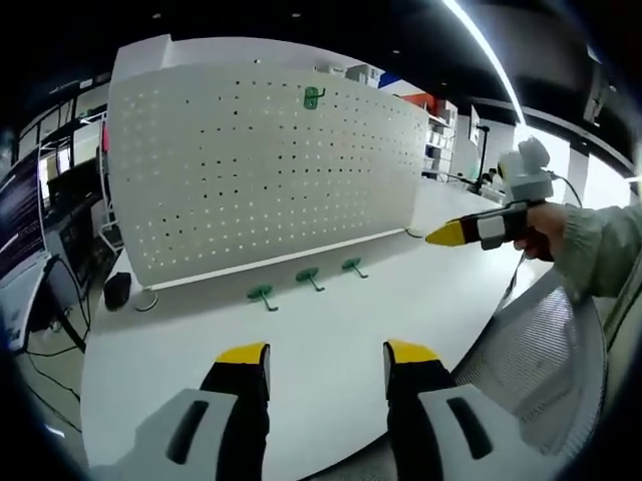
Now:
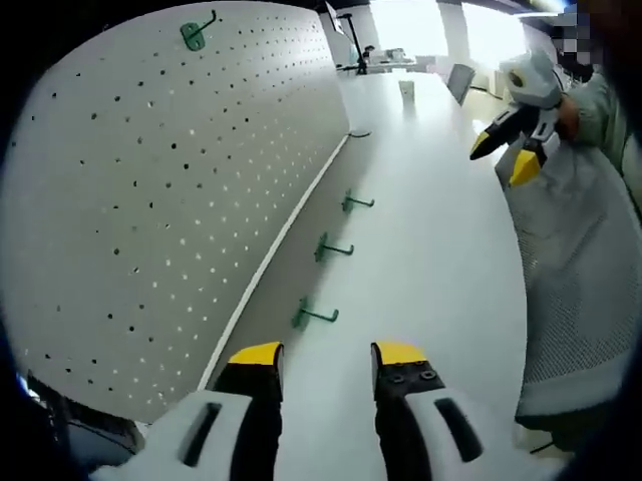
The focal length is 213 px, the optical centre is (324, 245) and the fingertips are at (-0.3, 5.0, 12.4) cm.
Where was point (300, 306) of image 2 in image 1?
[263, 289]
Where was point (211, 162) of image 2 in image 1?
[280, 181]
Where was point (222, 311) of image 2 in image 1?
[225, 259]
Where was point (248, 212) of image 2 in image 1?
[282, 224]
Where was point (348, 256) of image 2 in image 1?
[316, 291]
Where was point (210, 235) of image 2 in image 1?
[251, 216]
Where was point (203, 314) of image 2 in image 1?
[214, 249]
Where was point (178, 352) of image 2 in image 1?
[183, 252]
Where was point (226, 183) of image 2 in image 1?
[281, 198]
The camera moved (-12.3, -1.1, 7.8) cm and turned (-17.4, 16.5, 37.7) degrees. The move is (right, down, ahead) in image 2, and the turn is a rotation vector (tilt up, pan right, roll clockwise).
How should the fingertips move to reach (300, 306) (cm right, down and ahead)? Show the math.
In image 1: (263, 289)
Lens distortion: small
Corrected for the turn = (263, 289) rotated by (17.4, -16.5, -37.7) degrees = (221, 280)
Disparity in x = 221 − 300 = -79 px
Pixels from centre = 221 − 324 = -103 px
Depth = (focal length × move right − pixels from centre × move ahead) ÷ disparity = (213 × (-12.3) − (-103) × 7.8) ÷ (-79) = (-2619.9 − (-803.4)) ÷ (-79) = -1816.5 ÷ (-79) = 23.0 cm
Right of the camera ≈ -2.7 cm
Down from the camera ≈ 6.9 cm
From the fingertips = (right, down, depth) − fingertips = (-2.7, 6.9, 23.0) − (-0.3, 5.0, 12.4) = (-2.4, 1.9, 10.6) cm
Between the fingers? no
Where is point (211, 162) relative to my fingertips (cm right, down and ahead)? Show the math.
In image 1: (280, 181)
Lens distortion: too large to triangulate
Depth ≈ 18.9 cm
Right of the camera ≈ -12.0 cm
Down from the camera ≈ -8.7 cm
From the fingertips = (right, down, depth) − fingertips = (-12.0, -8.7, 18.9) − (-0.3, 5.0, 12.4) = (-11.7, -13.7, 6.5) cm
Between the fingers? no
